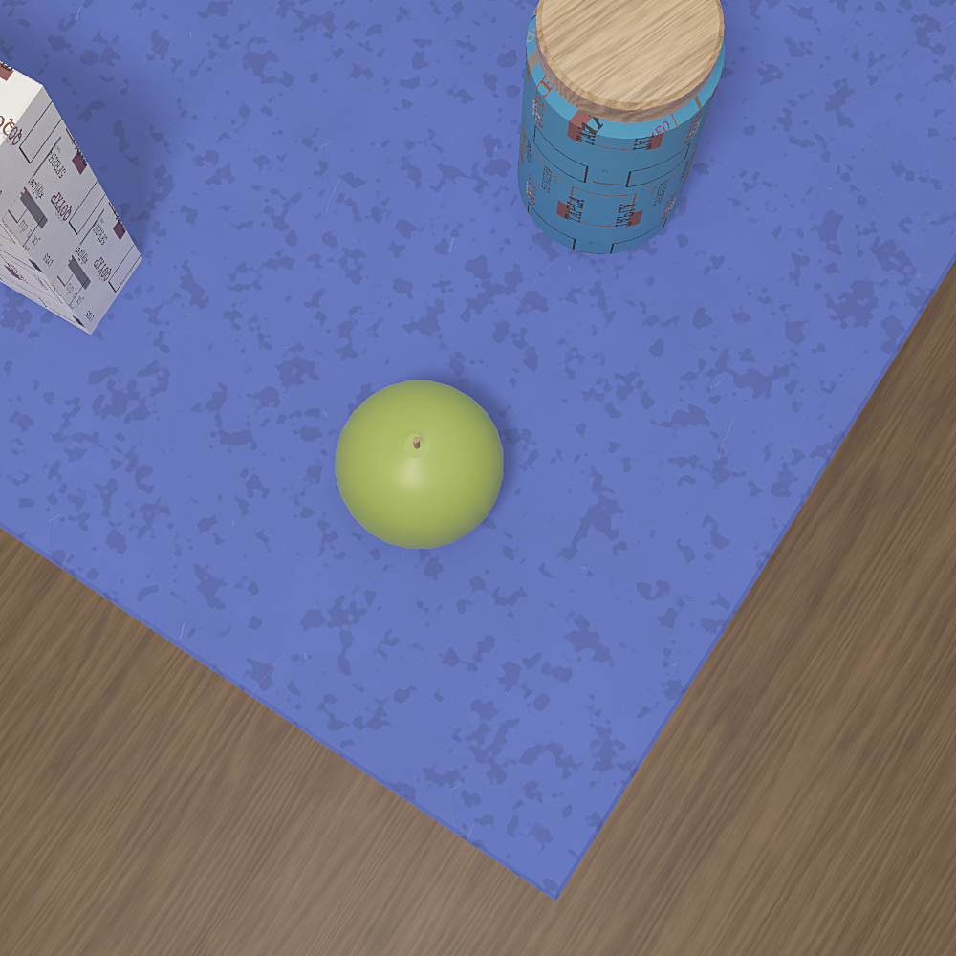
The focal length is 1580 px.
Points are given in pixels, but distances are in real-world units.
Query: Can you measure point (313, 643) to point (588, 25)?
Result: Going straight from point (313, 643) to point (588, 25) covers 280 millimeters.
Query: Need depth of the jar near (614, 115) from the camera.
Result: The estimated depth of the jar near (614, 115) from the camera is 581 millimeters.
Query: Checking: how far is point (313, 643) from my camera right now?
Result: Point (313, 643) appears at a camera distance of 679 millimeters.
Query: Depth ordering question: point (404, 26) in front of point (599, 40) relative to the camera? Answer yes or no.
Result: no
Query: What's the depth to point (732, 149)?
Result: Point (732, 149) sits 729 millimeters from the camera.
